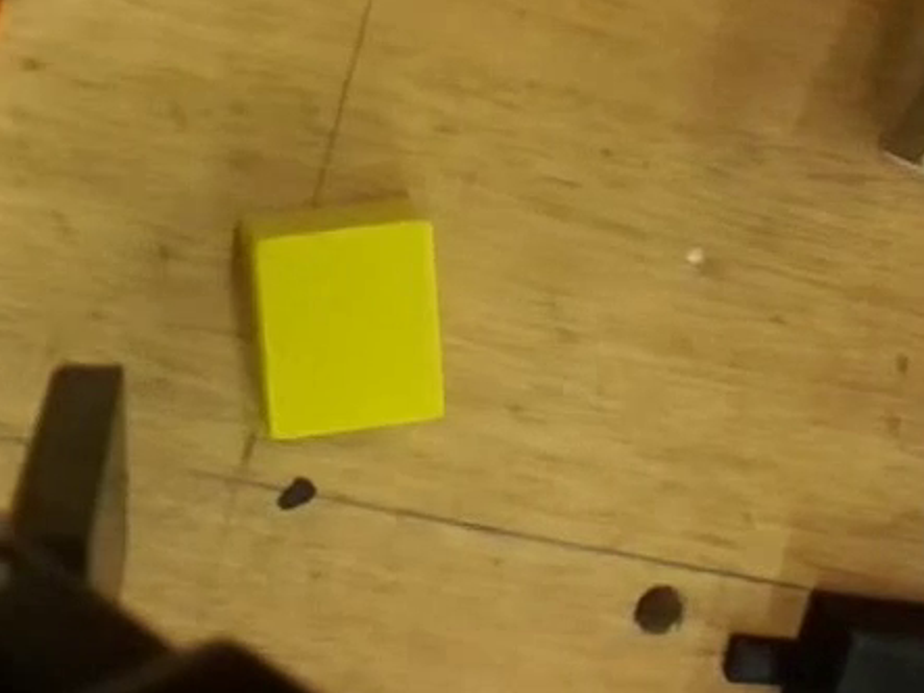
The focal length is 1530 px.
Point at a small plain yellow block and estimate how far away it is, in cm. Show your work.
Location: (334, 257)
Edges: (332, 209), (361, 429)
Span in the image = √((361 − 332)² + (429 − 209)²) = 222 px
True span ≈ 3.4 cm
Distance = focal length × true span ÷ span in the image = 1530 × 3.4 ÷ 222 = 23.4 cm
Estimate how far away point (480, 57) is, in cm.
23.8
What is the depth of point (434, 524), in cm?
25.8
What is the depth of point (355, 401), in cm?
23.1
